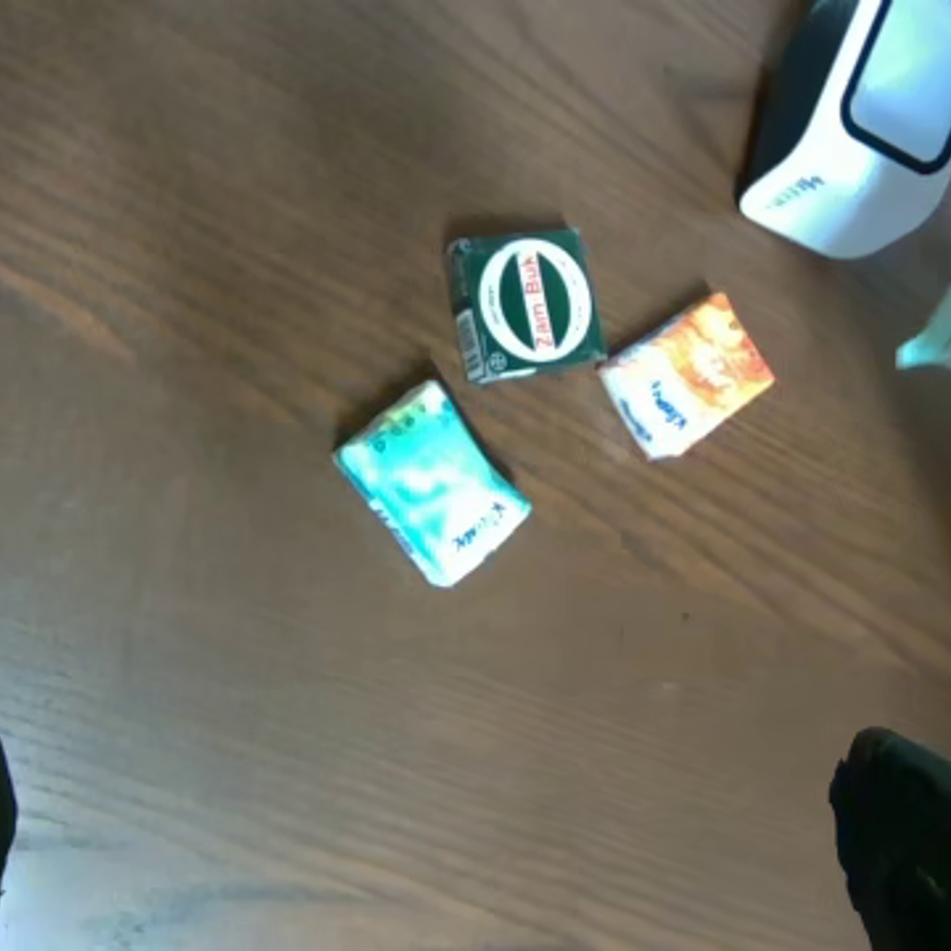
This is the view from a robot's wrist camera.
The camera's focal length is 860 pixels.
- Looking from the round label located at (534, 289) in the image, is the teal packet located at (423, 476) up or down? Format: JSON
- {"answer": "down"}
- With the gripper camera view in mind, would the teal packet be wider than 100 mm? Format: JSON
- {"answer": false}
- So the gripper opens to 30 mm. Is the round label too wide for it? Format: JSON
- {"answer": true}
